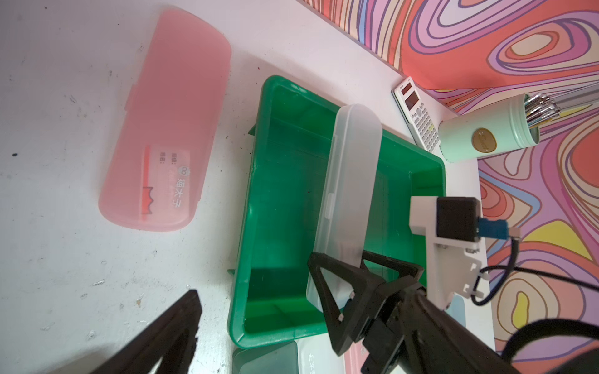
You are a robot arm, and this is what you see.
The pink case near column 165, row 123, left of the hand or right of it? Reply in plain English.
The side of the gripper that the pink case near column 165, row 123 is on is the left.
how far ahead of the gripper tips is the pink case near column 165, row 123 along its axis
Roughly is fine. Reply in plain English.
The along-axis distance from the fingertips to the pink case near column 165, row 123 works out to 6 inches.
